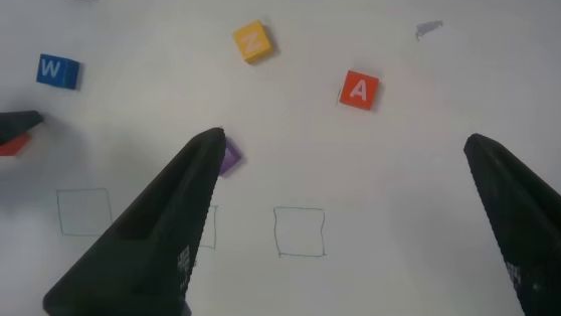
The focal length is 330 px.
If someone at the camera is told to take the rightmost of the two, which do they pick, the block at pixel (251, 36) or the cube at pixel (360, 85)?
the cube

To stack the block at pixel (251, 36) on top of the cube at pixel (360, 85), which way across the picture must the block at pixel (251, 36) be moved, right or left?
right

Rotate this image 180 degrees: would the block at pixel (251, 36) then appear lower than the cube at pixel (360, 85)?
yes

